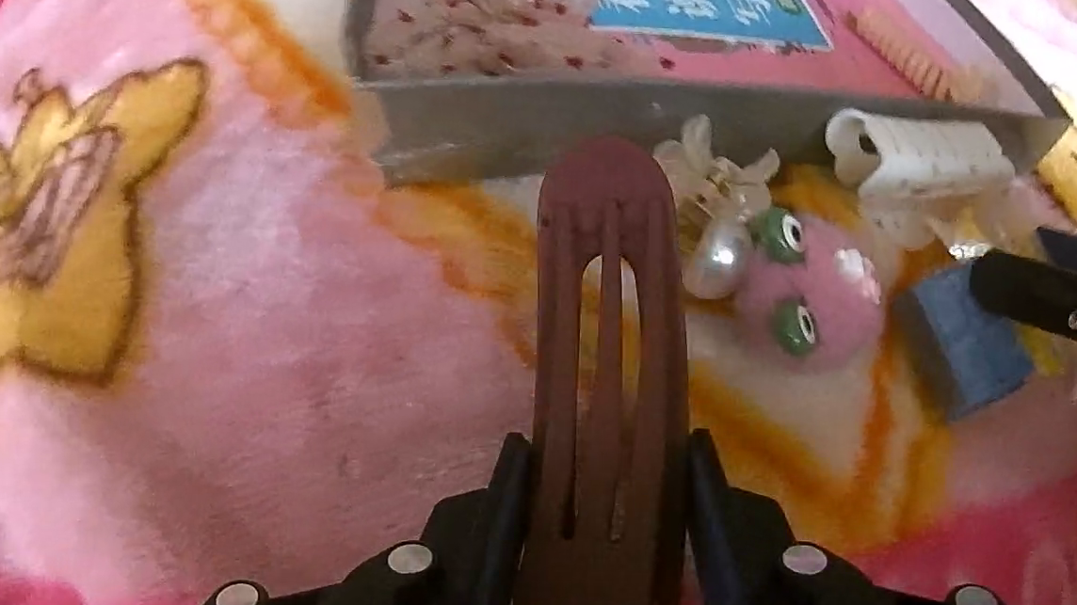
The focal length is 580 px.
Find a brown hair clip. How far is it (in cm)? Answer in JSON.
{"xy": [602, 567], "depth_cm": 10.0}
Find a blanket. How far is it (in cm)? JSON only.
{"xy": [162, 351], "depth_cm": 12.1}
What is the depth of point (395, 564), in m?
0.076
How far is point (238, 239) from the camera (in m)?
0.145
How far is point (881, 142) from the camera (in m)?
0.156
